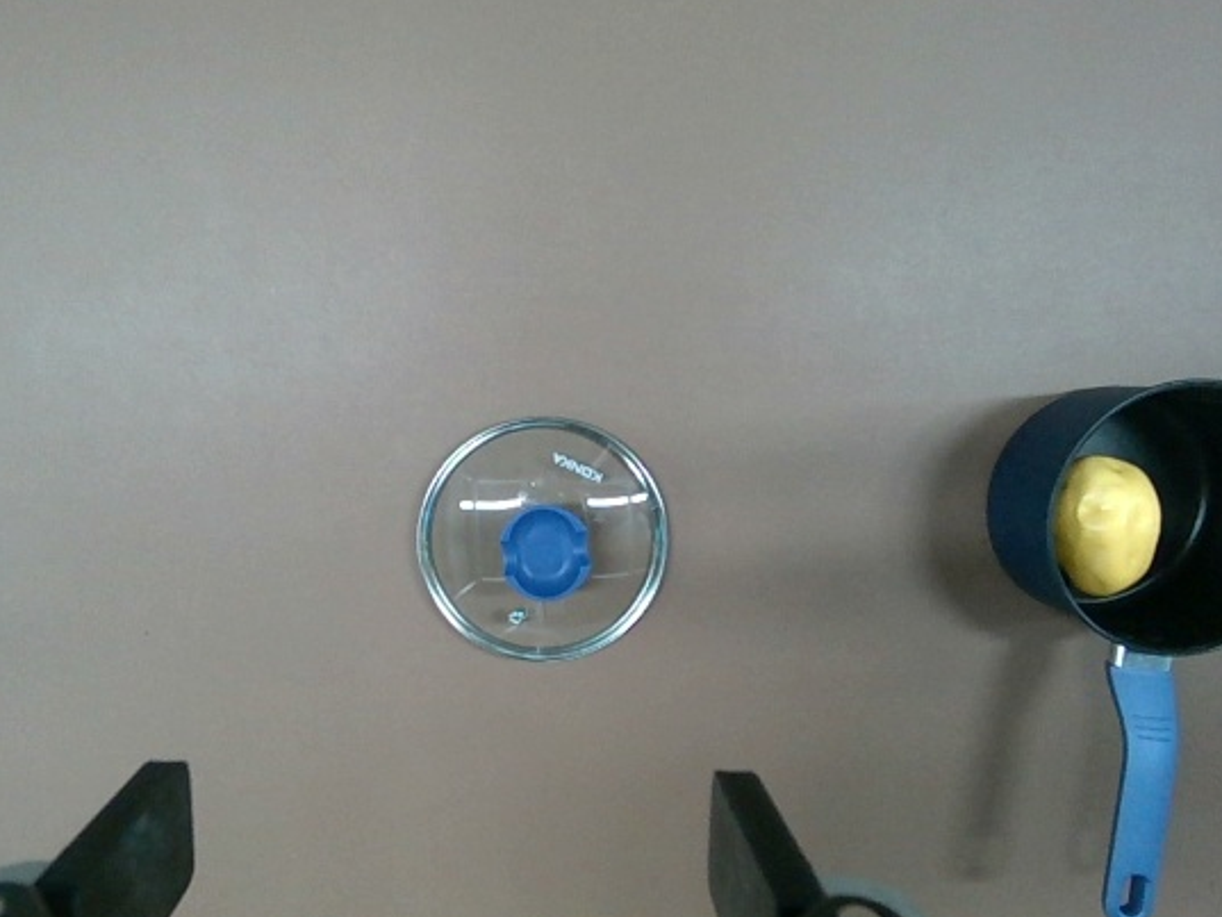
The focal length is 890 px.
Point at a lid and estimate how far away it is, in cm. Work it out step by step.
Pixel: (542, 540)
Edge pixels: (417, 539), (667, 539)
Apparent size = 667 − 417 = 250 px
Real size ≈ 17.4 cm
Distance = focal length × real size ÷ apparent size = 890 × 17.4 ÷ 250 = 61.9 cm
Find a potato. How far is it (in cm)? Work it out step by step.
Pixel: (1107, 526)
Edge pixels: (1107, 456), (1107, 597)
Apparent size = 597 − 456 = 141 px
Real size ≈ 9.1 cm
Distance = focal length × real size ÷ apparent size = 890 × 9.1 ÷ 141 = 57.4 cm
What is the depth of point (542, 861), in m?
0.647
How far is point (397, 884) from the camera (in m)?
0.650
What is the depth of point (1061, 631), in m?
0.623
